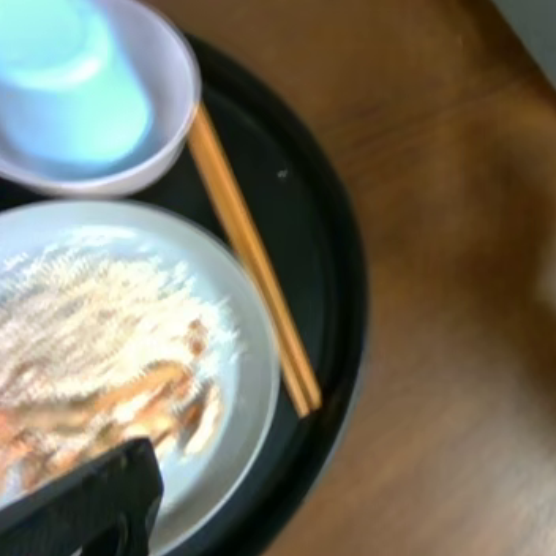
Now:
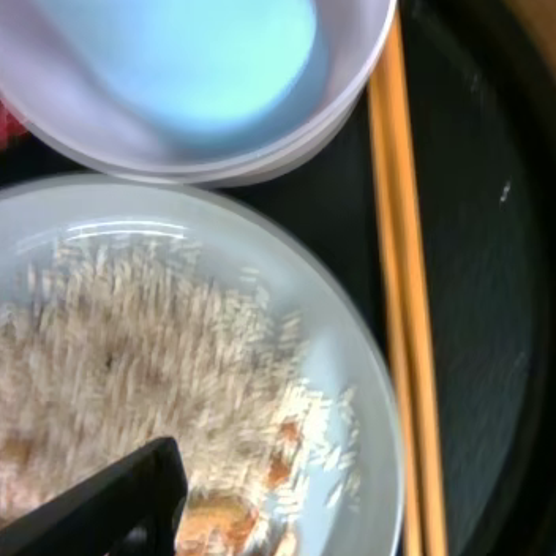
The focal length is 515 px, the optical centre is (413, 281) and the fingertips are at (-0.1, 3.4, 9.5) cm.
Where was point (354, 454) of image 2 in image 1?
[239, 329]
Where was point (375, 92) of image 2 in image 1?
[190, 136]
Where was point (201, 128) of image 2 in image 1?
[95, 161]
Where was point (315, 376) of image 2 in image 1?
[202, 294]
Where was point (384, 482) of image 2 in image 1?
[261, 340]
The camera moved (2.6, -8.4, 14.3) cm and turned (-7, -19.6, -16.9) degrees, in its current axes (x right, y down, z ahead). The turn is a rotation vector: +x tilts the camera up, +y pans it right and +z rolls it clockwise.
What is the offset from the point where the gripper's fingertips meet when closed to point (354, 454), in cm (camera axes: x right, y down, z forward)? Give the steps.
In image 1: (239, 329)
Lens distortion: small
With the camera's turn undone = (239, 329) rotated by (7, 19.6, 16.9) degrees = (422, 241)
Parallax in y = 241 - 454 = -213 px
Pixels from centre = 241 - 281 = -40 px
Depth = (focal length · move down - pixels from centre · move ahead) / parallax = (515 · (-8.4) - (-40) · 14.3) / (-213) = (-4326 - (-572)) / (-213) = -3754 / (-213) = 17.6 cm
Right of the camera = (x - centre x) · depth / focal length = (354 - 413) · 17.6 / 515 = -2.0 cm
Down from the camera = (y - centre y) · depth / focal length = (454 - 281) · 17.6 / 515 = 5.9 cm
Offset = (right, down, depth) - fingertips = (-2.0, 5.9, 17.6) - (-0.1, 3.4, 9.5) = (-1.9, 2.5, 8.1) cm
Between the fingers? no
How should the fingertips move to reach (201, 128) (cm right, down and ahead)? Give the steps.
In image 1: (95, 161)
Lens distortion: small
With the camera's turn undone = (95, 161) rotated by (7, 19.6, 16.9) degrees = (344, 55)
Parallax in x = 344 - 201 = 143 px
Pixels from centre = 344 - 413 = -69 px
Depth = (focal length · move right - pixels from centre · move ahead) / parallax = (515 · 2.6 - (-69) · 14.3) / 143 = (1339 - (-986.7)) / 143 = 2325.7 / 143 = 16.3 cm
Right of the camera = (x - centre x) · depth / focal length = (201 - 413) · 16.3 / 515 = -6.7 cm
Down from the camera = (y - centre y) · depth / focal length = (128 - 281) · 16.3 / 515 = -4.8 cm
Offset = (right, down, depth) - fingertips = (-6.7, -4.8, 16.3) - (-0.1, 3.4, 9.5) = (-6.6, -8.2, 6.8) cm
Between the fingers? no
